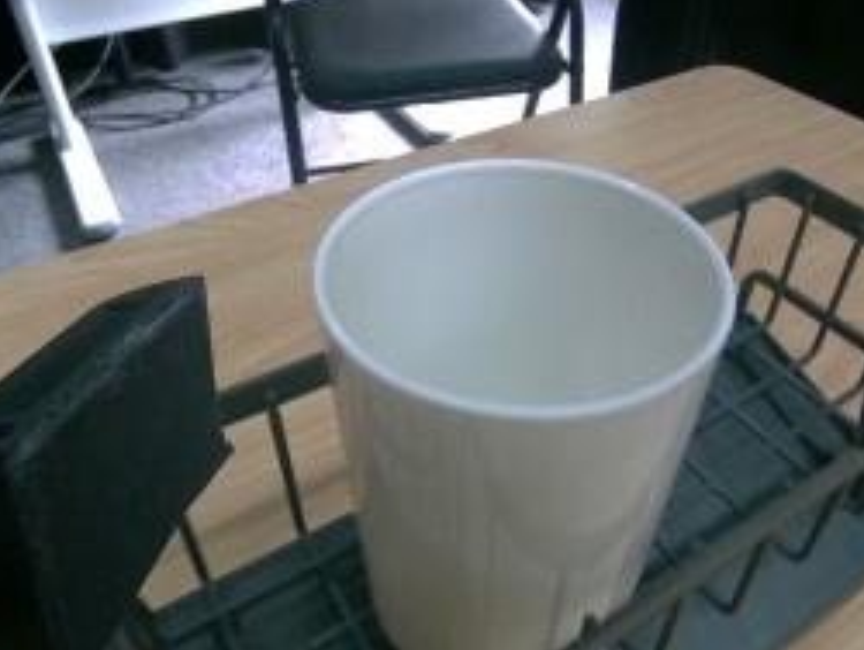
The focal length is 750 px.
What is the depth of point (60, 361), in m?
0.073
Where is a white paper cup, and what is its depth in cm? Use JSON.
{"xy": [523, 285], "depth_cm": 17.1}
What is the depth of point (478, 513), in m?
0.117
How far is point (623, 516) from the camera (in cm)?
12.4
